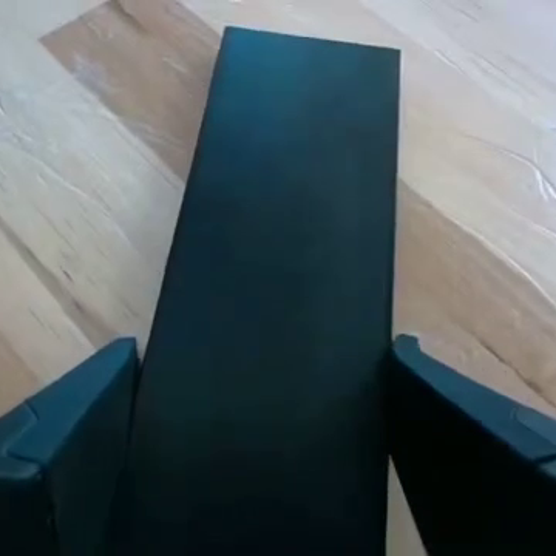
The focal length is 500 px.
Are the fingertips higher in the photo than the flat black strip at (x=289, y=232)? no
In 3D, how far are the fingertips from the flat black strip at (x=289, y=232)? 29 mm
